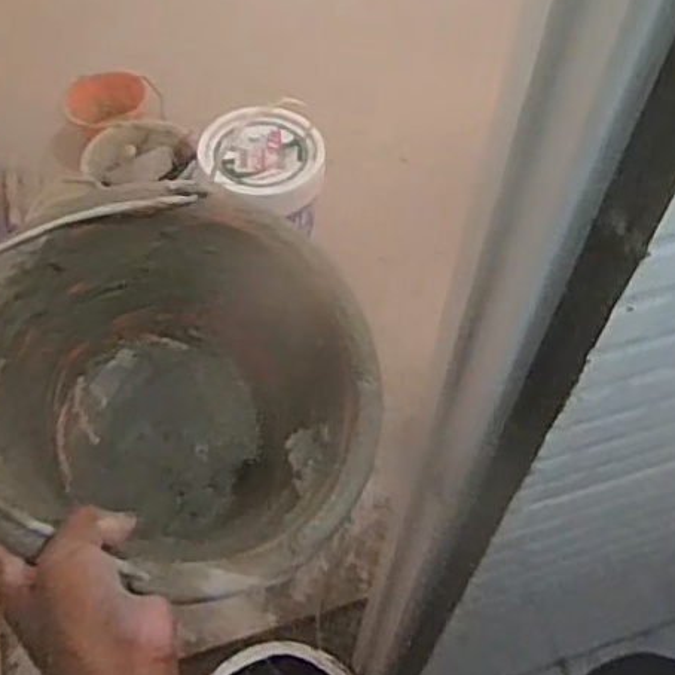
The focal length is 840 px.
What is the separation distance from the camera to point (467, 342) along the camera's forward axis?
0.704 metres

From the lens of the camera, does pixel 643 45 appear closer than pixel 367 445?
Yes

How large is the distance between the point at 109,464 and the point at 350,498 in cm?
21.7

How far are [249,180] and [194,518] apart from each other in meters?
1.405

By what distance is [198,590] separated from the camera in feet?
1.527

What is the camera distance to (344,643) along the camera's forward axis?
168.7cm

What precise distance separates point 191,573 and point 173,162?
1806 millimetres

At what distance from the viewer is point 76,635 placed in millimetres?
406

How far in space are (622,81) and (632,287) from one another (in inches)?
6.37

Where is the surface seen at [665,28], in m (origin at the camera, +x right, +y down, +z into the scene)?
(0.169, -0.159, 0.423)

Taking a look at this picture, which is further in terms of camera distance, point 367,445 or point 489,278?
point 489,278

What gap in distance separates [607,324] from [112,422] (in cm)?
36.9

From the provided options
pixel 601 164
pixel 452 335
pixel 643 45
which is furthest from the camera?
pixel 452 335

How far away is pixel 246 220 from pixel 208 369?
0.159 meters

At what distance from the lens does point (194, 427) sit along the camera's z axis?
2.150 ft

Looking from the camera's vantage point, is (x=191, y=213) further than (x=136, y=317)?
No

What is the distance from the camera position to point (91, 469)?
0.629m

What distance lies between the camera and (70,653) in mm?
403

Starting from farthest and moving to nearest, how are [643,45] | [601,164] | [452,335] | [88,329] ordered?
1. [452,335]
2. [88,329]
3. [601,164]
4. [643,45]

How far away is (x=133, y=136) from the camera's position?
1.995 m

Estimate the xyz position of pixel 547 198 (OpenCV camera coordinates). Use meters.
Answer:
(0.136, -0.091, 0.543)

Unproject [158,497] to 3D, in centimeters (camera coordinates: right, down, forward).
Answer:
(-13.2, 11.5, 63.2)

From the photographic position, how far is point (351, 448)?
517 millimetres
